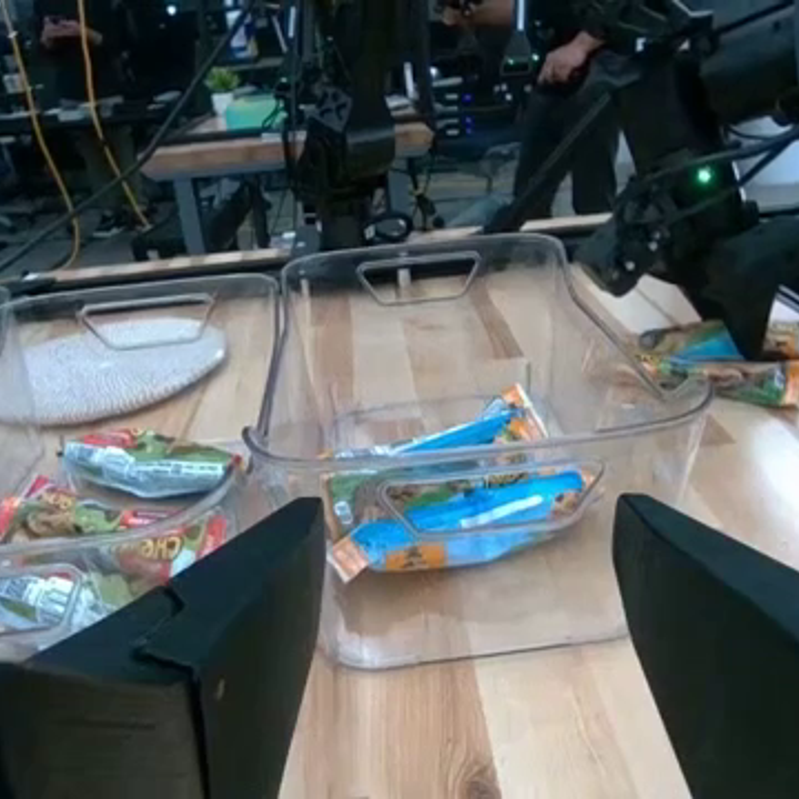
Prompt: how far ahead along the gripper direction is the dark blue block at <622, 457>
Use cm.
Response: Not visible.

